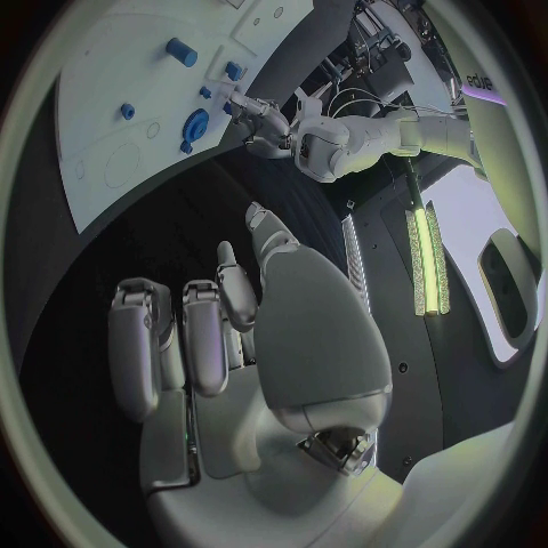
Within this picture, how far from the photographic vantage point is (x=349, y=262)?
2.19m

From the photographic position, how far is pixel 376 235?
194.9 centimetres

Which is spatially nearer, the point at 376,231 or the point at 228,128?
the point at 228,128

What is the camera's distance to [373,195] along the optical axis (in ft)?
8.01

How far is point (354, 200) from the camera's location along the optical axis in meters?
2.58

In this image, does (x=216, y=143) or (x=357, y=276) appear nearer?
(x=216, y=143)

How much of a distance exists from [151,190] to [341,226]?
3.12 metres

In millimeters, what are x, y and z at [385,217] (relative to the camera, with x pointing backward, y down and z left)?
(-1931, -696, -1783)

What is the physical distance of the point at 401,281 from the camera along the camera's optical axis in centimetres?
132.8

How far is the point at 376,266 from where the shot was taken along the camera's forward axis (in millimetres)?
1708

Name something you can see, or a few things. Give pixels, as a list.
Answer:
- greenish light strip (425, 257)

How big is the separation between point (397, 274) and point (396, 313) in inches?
15.43

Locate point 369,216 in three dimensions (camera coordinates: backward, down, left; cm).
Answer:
(-229.2, -80.1, -173.4)

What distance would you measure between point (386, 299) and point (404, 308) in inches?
9.13

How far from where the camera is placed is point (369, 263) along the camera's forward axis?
1834mm

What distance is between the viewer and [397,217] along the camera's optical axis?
1712mm

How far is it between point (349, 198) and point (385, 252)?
1305 mm

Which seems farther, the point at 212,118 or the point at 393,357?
the point at 393,357
